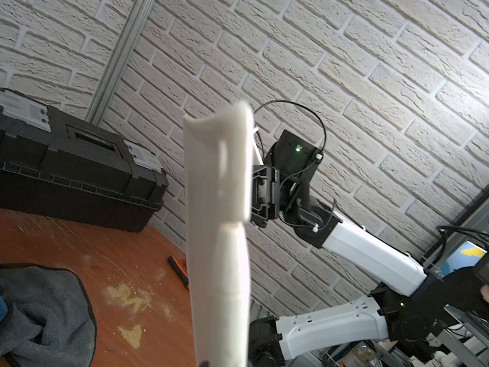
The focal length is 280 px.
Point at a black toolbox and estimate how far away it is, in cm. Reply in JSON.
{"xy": [49, 165], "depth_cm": 56.1}
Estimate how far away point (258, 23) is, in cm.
71.9
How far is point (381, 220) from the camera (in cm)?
72.3
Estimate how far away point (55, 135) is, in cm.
56.1
